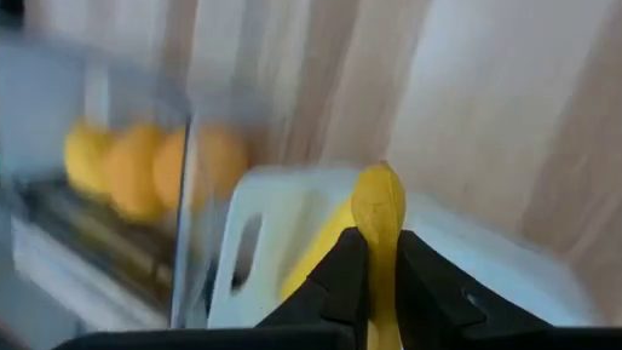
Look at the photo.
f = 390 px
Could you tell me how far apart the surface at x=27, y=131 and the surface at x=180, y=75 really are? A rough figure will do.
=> 24 cm
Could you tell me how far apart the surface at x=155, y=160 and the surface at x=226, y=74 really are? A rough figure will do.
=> 8 cm
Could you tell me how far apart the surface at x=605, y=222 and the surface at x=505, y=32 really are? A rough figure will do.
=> 12 cm
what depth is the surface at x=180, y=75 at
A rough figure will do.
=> 33 cm
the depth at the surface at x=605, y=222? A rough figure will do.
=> 20 cm
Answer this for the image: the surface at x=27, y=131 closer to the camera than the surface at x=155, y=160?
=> No
